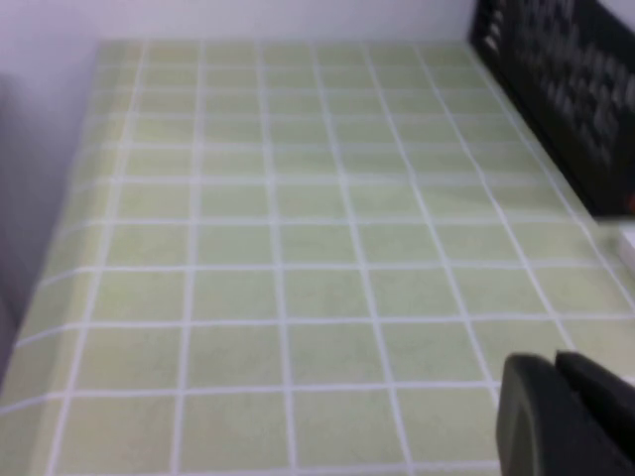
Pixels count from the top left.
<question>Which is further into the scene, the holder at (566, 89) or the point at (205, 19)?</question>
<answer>the point at (205, 19)</answer>
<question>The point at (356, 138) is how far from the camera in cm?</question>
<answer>approximately 45.1 centimetres</answer>
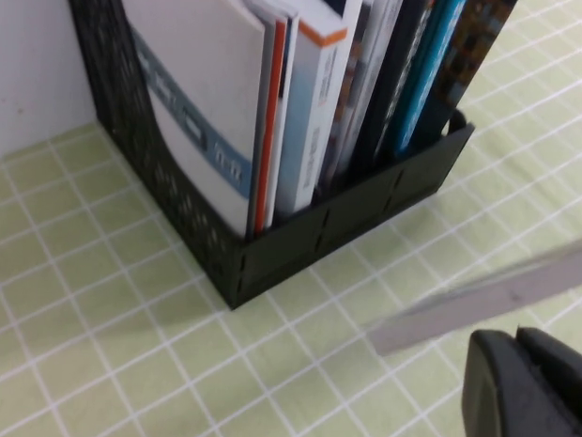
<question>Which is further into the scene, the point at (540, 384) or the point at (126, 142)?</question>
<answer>the point at (126, 142)</answer>
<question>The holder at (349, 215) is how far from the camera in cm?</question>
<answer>approximately 49.4 centimetres</answer>
